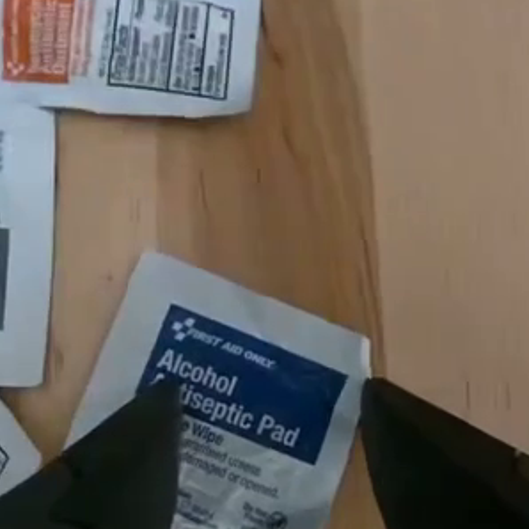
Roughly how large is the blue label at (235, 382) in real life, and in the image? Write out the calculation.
Physical span ≈ 3.7 cm
Edge pixels: (152, 349), (330, 420)
Span in the image = √((330 - 152)² + (420 - 349)²) = 192 px
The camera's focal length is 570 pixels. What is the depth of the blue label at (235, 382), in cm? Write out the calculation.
Depth = focal length × physical span / span in the image = 570 × 3.7 / 192 = 11.0 cm
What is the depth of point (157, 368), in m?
0.11
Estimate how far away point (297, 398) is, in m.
0.11
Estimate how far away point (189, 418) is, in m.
0.11
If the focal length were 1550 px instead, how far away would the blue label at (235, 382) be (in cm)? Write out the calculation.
Depth = focal length × physical span / span in the image = 1550 × 3.7 / 192 = 29.9 cm
